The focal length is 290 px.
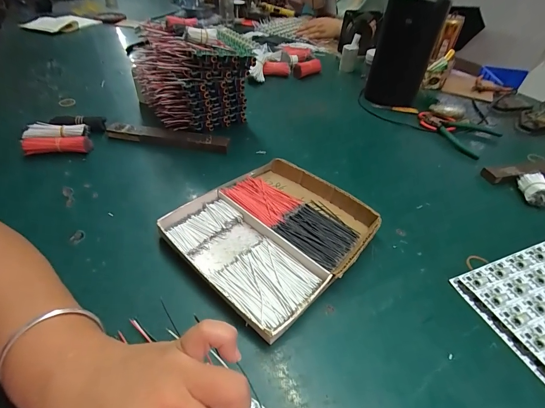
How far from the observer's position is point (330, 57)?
900 millimetres

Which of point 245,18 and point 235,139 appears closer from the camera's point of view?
point 235,139

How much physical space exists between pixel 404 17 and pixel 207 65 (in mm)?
379

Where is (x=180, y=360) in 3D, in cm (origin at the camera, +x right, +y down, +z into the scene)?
(-5.7, 9.6, 17.9)

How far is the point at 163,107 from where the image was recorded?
497 mm

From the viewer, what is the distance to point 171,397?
160 mm

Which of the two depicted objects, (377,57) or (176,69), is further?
(377,57)

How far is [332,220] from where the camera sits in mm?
373

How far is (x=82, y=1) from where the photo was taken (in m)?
1.367

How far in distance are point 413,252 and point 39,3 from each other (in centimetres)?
155.0

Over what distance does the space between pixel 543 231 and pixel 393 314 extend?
25.8 cm

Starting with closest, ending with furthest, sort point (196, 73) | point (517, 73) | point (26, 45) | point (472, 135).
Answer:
point (196, 73)
point (472, 135)
point (26, 45)
point (517, 73)

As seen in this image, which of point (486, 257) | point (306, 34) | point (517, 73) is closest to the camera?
point (486, 257)

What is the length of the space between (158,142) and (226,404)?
1.398ft

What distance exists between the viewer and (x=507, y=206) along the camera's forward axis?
42.6cm

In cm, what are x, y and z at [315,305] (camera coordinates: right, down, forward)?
(4.3, 10.3, 29.4)

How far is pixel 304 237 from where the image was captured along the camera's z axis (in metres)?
0.345

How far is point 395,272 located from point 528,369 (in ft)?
0.439

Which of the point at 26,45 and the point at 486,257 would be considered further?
the point at 26,45

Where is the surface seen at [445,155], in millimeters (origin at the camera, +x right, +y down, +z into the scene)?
(311, -87, 524)

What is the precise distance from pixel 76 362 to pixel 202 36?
0.435m

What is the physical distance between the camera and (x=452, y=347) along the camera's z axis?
0.270m

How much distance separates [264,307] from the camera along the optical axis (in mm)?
279
